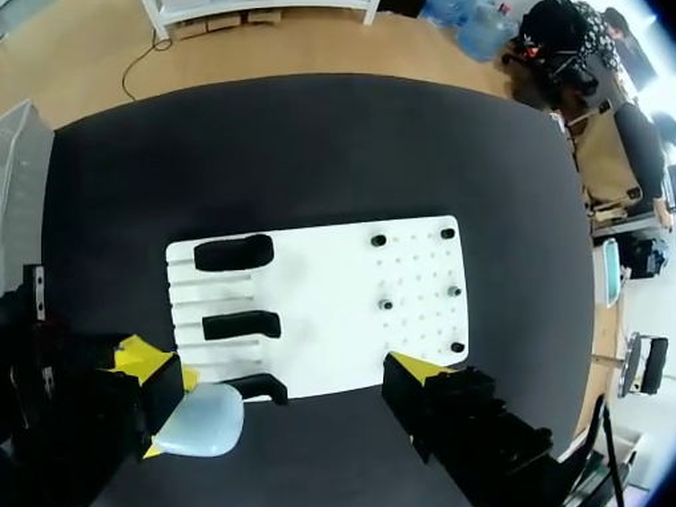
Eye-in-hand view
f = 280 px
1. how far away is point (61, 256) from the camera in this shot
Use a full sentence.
Point (61, 256) appears at a camera distance of 8 in.
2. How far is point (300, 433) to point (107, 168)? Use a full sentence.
Point (300, 433) and point (107, 168) sit about 14 in from each other.
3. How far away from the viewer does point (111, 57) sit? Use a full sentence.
From where the picture was taken, point (111, 57) is about 36 in away.
